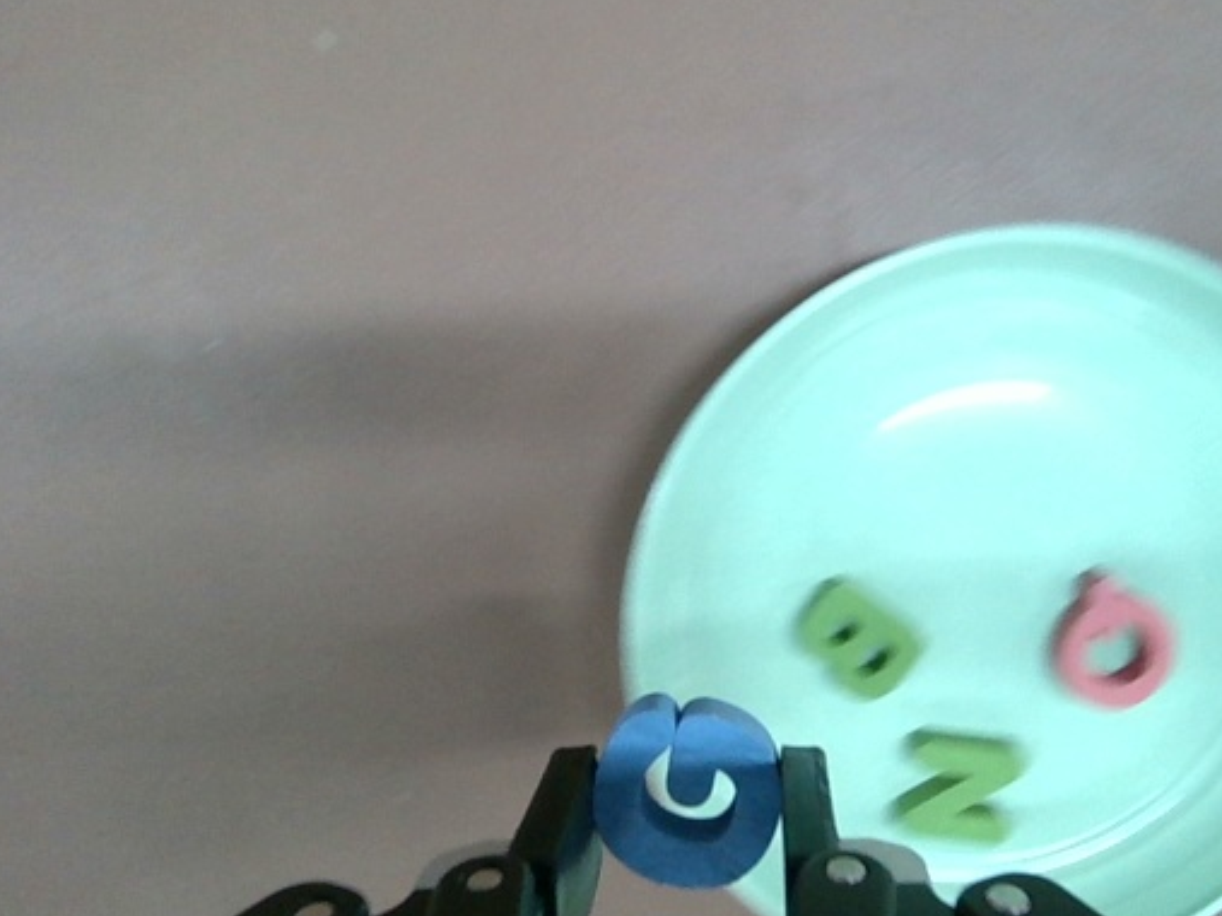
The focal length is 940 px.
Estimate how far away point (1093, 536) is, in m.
0.252
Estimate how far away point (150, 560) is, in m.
0.242
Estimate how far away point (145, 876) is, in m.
0.255
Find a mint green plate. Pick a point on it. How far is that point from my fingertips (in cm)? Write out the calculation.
Where the fingertips would meet: at (686, 796), depth ≈ 16.4 cm
Mint green plate: at (1008, 410), depth ≈ 24.5 cm
Forward = object depth - fingertip depth = 24.5 - 16.4 = 8.1 cm
Right of the fingertips ≈ 7.9 cm
Down from the fingertips ≈ -7.2 cm
Straight-line distance = √(forward² + right² + down²) = √(8.1² + 7.9² + (-7.2)²) = 13.4 cm
